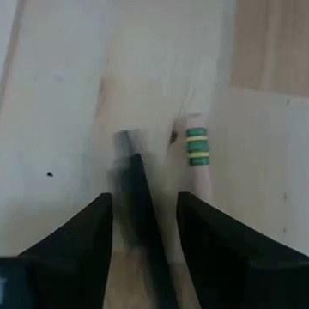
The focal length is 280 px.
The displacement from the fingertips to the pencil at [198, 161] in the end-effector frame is 2 centimetres right, 2 centimetres up and 0 centimetres forward.
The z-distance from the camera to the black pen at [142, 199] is 11 centimetres.
